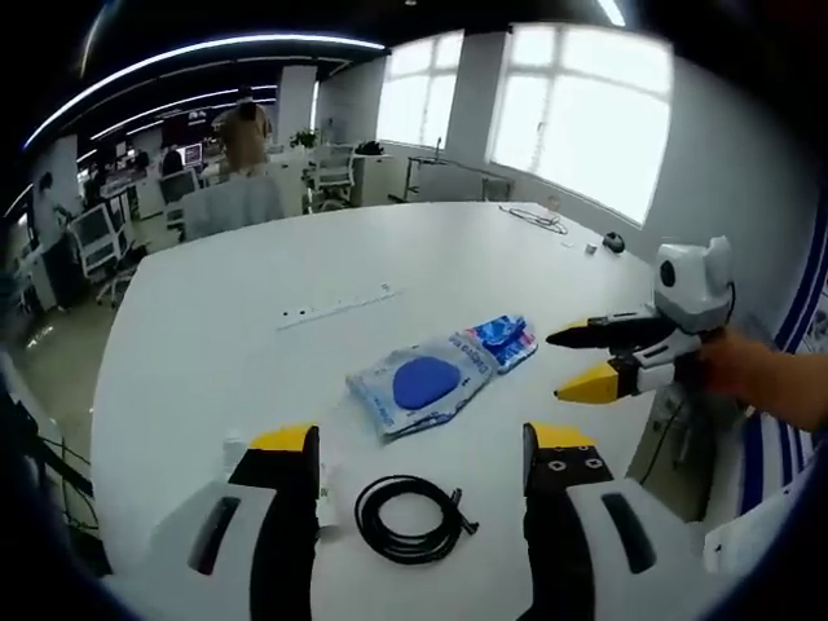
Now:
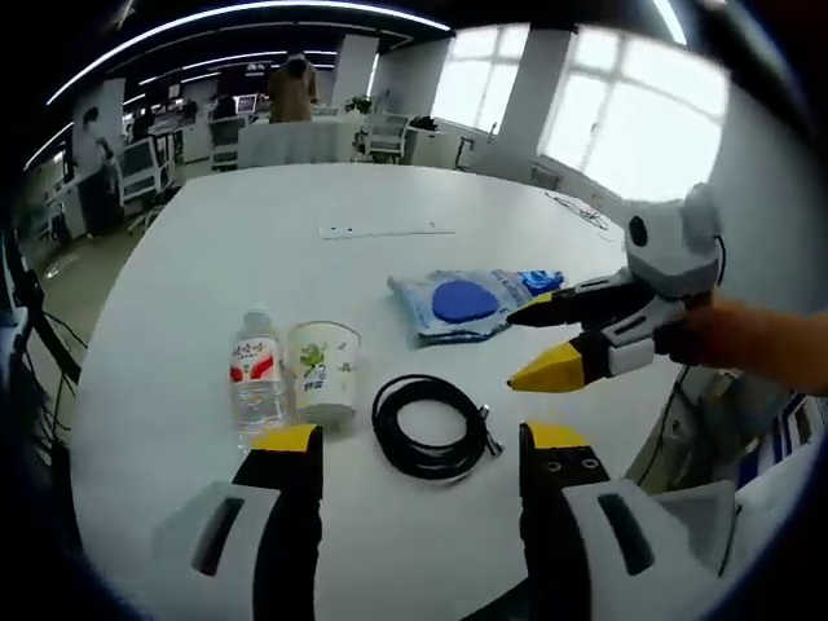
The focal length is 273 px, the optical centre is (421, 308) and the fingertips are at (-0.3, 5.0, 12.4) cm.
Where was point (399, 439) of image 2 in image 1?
[382, 534]
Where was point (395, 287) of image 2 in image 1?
[352, 386]
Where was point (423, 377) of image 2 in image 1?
[395, 477]
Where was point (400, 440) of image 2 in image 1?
[383, 535]
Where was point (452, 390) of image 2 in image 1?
[423, 483]
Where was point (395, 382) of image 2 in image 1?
[371, 486]
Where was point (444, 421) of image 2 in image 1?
[421, 511]
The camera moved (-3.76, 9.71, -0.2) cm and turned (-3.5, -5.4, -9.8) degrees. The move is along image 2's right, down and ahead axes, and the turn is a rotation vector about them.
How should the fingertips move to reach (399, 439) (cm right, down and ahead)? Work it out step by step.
In image 1: (382, 534)
Lens distortion: too large to triangulate
Estimated depth: about 23.0 cm
Right of the camera: about -2.1 cm
Down from the camera: about 12.1 cm
From the fingertips = (right, down, depth) - fingertips = (-2.1, 12.1, 23.0) - (-0.3, 5.0, 12.4) = (-1.8, 7.1, 10.6) cm
If I closed now, would that point be between the fingertips? no
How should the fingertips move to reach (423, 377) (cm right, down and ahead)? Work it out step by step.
In image 1: (395, 477)
Lens distortion: too large to triangulate
Estimated depth: about 28.0 cm
Right of the camera = (x - centre x) * depth / focal length = (423 - 421) * 28.0 / 273 = 0.2 cm
Down from the camera = (y - centre y) * depth / focal length = (377 - 308) * 28.0 / 273 = 7.1 cm
From the fingertips = (right, down, depth) - fingertips = (0.2, 7.1, 28.0) - (-0.3, 5.0, 12.4) = (0.5, 2.1, 15.6) cm
If I closed now, would that point be between the fingertips? no
